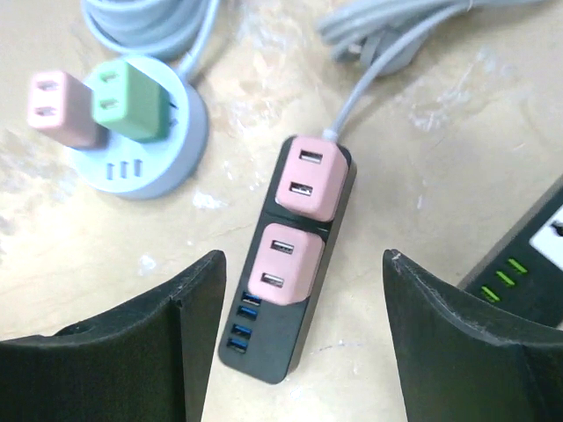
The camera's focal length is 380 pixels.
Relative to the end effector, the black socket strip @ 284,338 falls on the left.
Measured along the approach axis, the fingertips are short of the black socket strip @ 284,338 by 1 centimeter.
